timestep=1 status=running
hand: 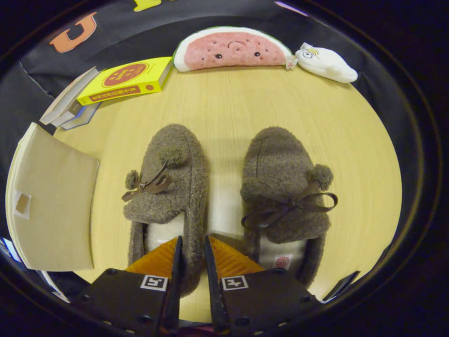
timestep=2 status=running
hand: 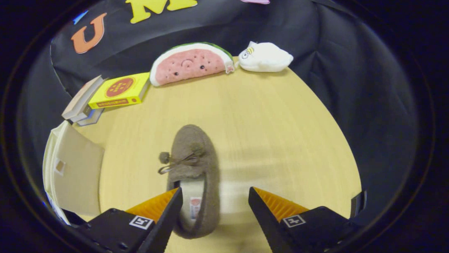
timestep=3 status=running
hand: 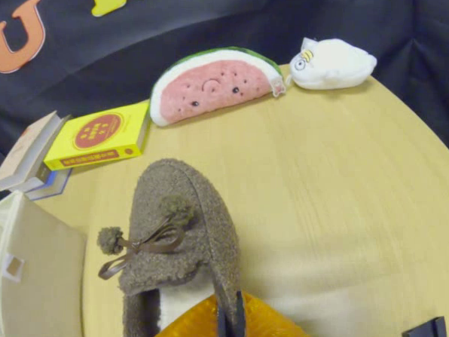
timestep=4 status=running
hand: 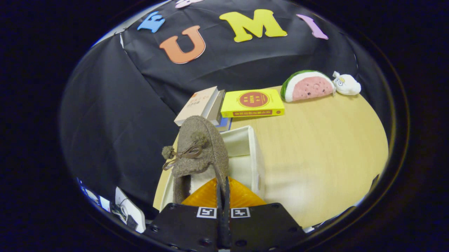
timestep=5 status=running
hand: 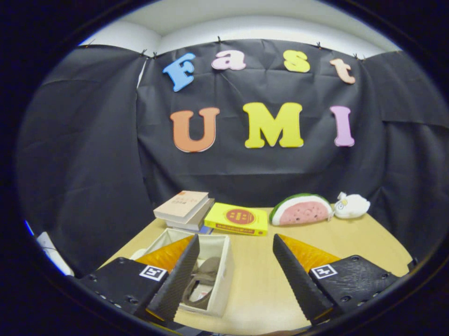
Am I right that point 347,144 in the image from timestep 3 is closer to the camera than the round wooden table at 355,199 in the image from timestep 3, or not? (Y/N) N.
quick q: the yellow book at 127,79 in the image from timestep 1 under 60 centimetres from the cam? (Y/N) Y.
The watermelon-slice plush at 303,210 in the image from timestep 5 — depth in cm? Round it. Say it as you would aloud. Fifty-seven centimetres.
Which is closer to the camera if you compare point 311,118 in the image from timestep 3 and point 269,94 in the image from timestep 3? Point 311,118 in the image from timestep 3.
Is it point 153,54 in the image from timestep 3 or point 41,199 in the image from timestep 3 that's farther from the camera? Point 153,54 in the image from timestep 3.
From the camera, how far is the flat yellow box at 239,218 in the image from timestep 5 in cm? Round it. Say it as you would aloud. Sixty-two centimetres.
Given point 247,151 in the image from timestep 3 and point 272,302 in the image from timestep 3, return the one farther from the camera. Point 247,151 in the image from timestep 3.
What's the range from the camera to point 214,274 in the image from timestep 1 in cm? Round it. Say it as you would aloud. Seven centimetres.
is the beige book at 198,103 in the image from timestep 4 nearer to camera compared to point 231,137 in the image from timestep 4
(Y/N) N.
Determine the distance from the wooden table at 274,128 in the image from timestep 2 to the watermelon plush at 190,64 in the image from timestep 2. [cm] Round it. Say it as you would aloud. Thirty-five centimetres.
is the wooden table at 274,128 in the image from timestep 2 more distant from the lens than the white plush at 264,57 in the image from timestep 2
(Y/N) N.
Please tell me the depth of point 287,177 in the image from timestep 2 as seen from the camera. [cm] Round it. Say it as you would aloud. Twenty-three centimetres.
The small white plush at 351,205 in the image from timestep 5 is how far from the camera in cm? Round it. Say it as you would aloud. Fifty centimetres.
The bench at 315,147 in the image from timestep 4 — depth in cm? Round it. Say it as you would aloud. Twenty-nine centimetres.
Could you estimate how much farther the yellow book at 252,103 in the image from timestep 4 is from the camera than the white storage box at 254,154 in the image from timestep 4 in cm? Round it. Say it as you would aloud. Twenty-nine centimetres.
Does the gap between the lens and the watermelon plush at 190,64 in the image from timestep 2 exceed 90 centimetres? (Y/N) N.
